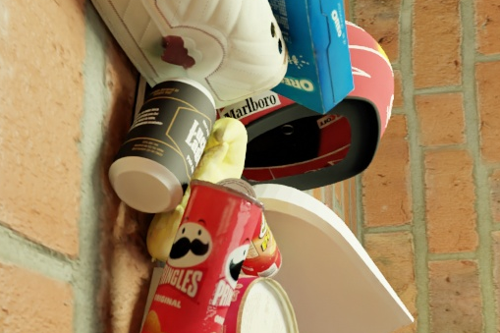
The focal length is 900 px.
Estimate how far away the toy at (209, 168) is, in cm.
93.9
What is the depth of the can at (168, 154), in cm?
85.6
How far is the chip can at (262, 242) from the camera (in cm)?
96.8
